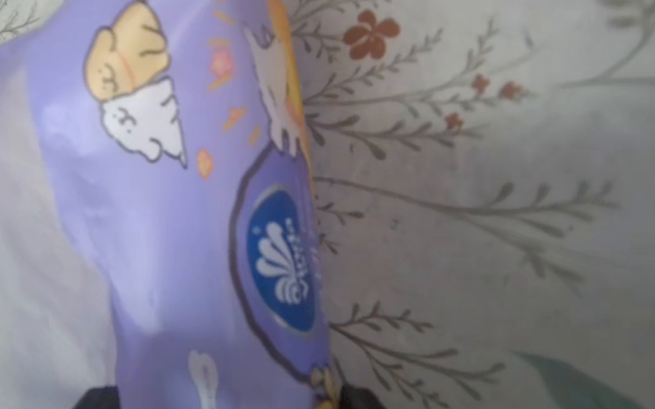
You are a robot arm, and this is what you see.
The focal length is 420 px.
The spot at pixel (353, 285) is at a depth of 12 cm.
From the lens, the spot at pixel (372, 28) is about 12 cm away.
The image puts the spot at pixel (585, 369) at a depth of 11 cm.
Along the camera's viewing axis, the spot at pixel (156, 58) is 8 cm out.
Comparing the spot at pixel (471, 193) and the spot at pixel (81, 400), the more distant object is the spot at pixel (471, 193).
